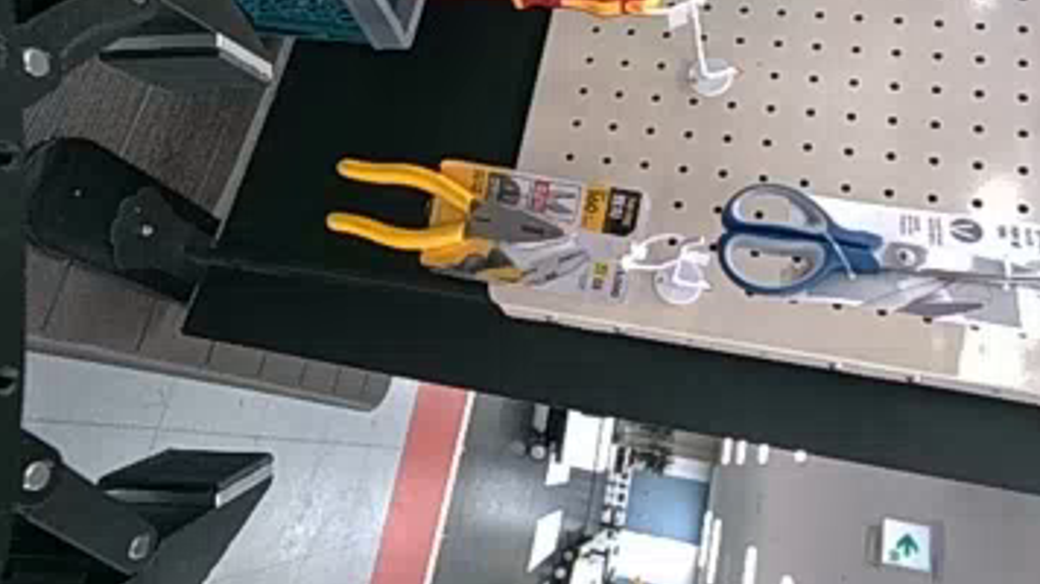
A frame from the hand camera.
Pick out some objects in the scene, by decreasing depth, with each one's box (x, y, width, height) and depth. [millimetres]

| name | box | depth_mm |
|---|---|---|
| green exit sign | [879, 517, 56, 58] | 3158 |
| white pegboard hook | [619, 234, 94, 73] | 442 |
| yellow-handled pliers | [327, 161, 237, 90] | 386 |

